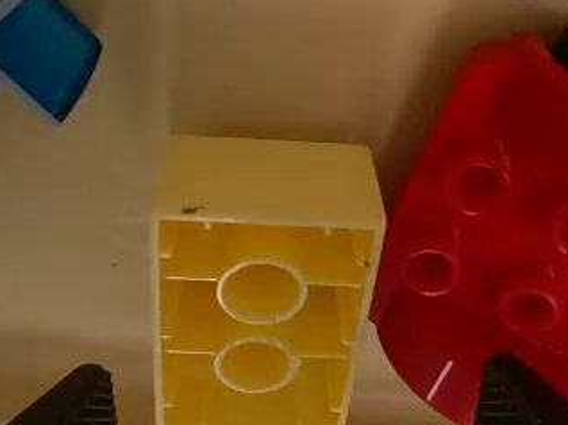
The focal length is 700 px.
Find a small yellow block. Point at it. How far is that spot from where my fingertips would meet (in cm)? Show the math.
Where the fingertips would meet: at (299, 399), depth ≈ 9.5 cm
Small yellow block: at (267, 227), depth ≈ 10.4 cm
Forward = object depth - fingertip depth = 10.4 - 9.5 = 0.9 cm
Right of the fingertips ≈ -0.5 cm
Down from the fingertips ≈ -2.2 cm
Distance = √(forward² + right² + down²) = √(0.9² + (-0.5)² + (-2.2)²) = 2.4 cm
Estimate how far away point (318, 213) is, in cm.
9.9
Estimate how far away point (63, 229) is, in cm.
12.5
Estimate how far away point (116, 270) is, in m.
0.130
